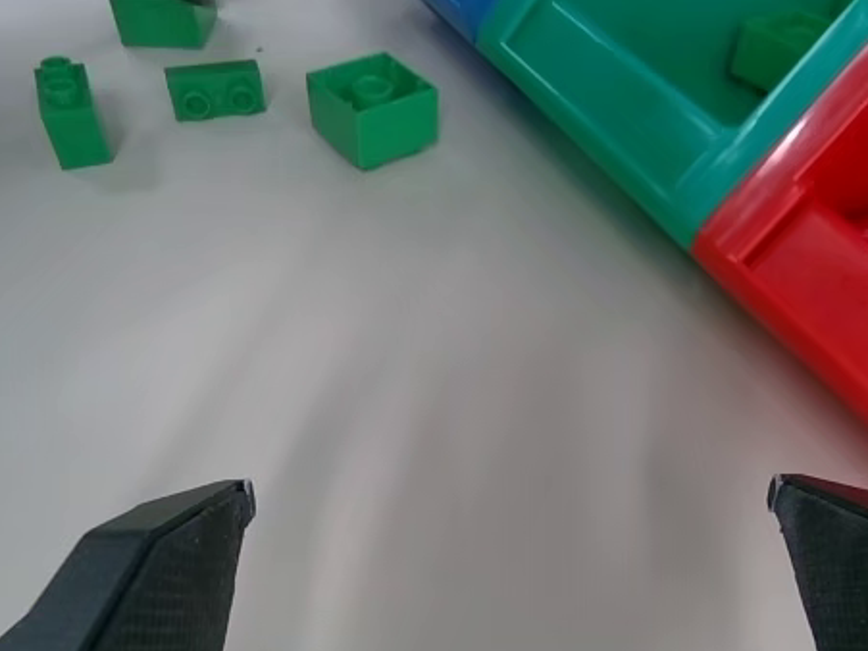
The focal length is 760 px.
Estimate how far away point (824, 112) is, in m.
0.175
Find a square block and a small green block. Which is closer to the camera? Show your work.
Square block: pixel (151, 18), depth ≈ 28.6 cm
Small green block: pixel (372, 106), depth ≈ 24.4 cm
Depths: 24.4 < 28.6
Closer to the camera: small green block
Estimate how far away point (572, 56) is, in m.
0.228
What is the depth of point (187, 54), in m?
0.293
